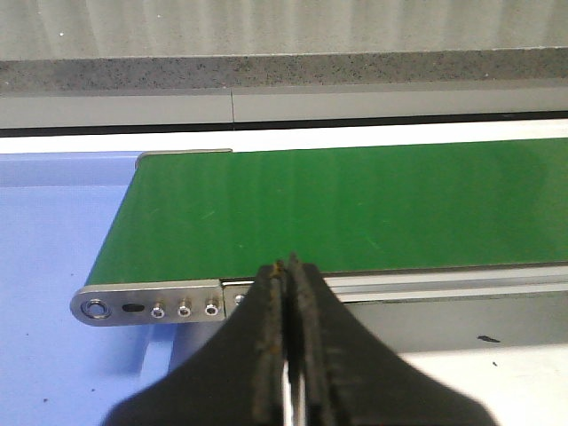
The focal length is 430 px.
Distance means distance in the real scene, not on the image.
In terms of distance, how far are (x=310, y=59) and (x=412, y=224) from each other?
0.294 m

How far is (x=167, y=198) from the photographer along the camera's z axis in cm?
31.2

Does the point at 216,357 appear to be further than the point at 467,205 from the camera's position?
No

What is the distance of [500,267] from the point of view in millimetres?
252

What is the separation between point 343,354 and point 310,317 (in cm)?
1.6

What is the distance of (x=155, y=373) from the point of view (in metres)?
0.250

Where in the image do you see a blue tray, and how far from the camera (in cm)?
(53, 248), 36.8 cm

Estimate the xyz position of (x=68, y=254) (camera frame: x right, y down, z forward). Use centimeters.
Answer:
(-17.8, 5.0, 36.1)

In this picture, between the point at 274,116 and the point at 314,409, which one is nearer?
the point at 314,409

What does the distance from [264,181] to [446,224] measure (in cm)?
13.1

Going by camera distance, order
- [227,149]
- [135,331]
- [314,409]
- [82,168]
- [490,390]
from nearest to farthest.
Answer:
[314,409], [490,390], [135,331], [227,149], [82,168]

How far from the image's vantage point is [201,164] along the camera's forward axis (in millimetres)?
349

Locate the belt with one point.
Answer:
[355,205]

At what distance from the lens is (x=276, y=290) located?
10.4 centimetres

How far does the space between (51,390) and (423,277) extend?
0.232 meters

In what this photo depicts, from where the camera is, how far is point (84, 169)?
17.28 inches

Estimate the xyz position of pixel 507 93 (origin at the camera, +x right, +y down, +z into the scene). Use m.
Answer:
(0.285, -0.128, 0.562)

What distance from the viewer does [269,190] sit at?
1.040 feet

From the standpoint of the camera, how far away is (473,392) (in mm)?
263
